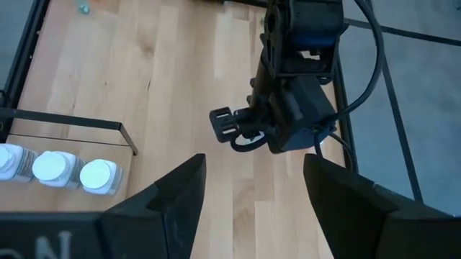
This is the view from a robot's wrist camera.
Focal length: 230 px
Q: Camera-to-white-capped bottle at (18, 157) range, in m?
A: 0.327
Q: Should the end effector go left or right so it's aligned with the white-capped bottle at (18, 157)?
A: left
